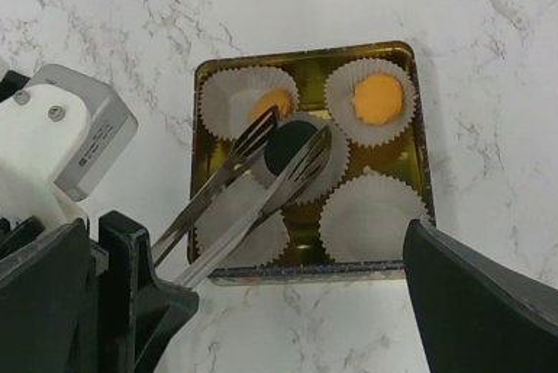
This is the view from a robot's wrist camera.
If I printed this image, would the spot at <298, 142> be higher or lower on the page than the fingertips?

higher

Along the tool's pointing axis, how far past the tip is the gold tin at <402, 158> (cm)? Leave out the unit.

19

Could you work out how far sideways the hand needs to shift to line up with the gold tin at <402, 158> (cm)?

right 12

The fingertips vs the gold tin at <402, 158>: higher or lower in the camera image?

lower

